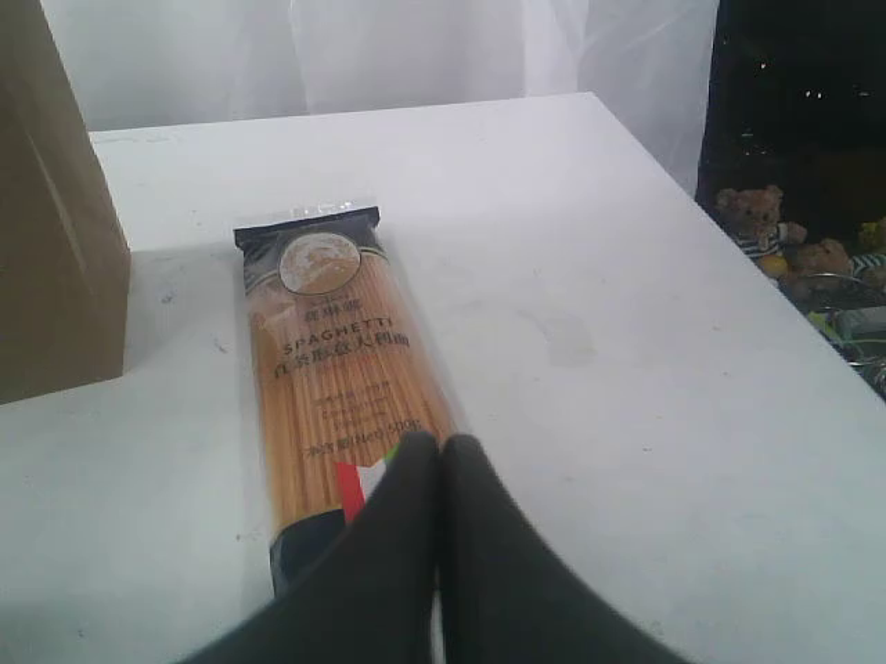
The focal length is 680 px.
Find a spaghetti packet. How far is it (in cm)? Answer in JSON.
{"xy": [332, 375], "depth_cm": 33.6}
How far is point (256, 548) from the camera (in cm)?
29.4
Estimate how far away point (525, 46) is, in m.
0.771
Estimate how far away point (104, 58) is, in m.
0.714
